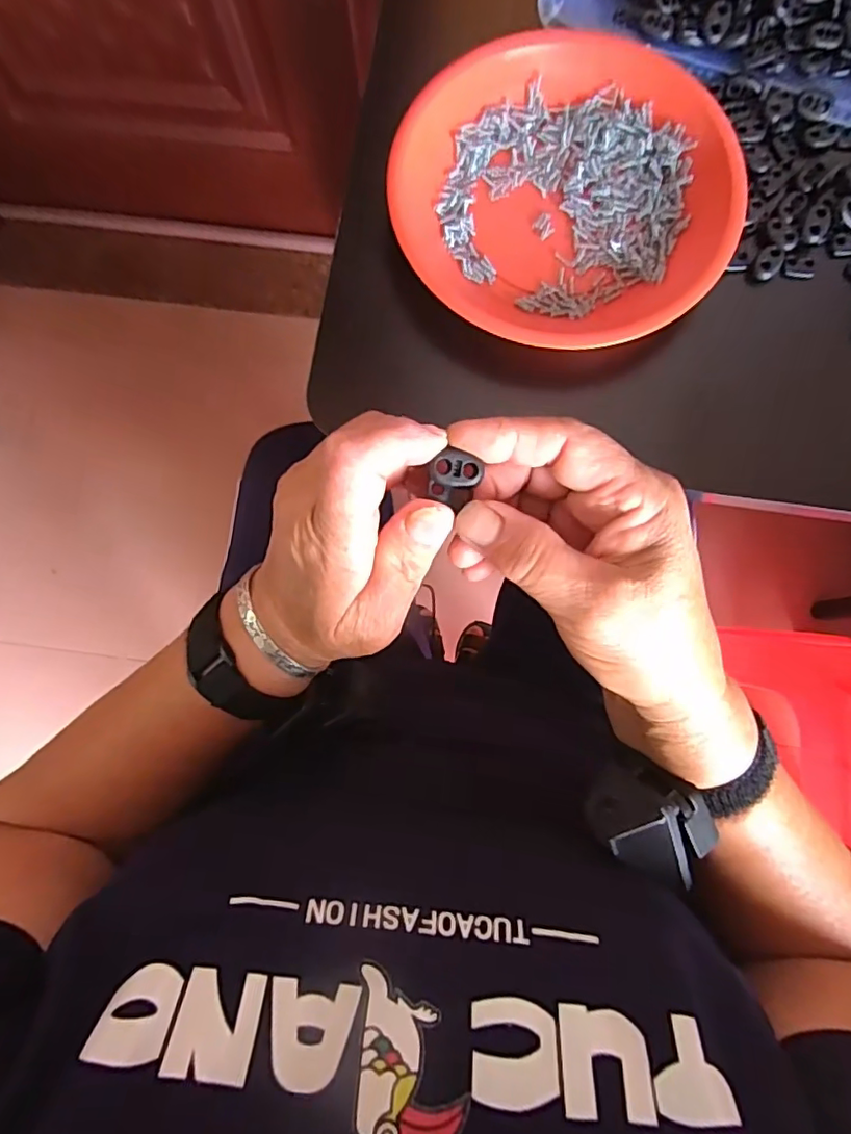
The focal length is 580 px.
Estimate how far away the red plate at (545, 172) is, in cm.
33.5
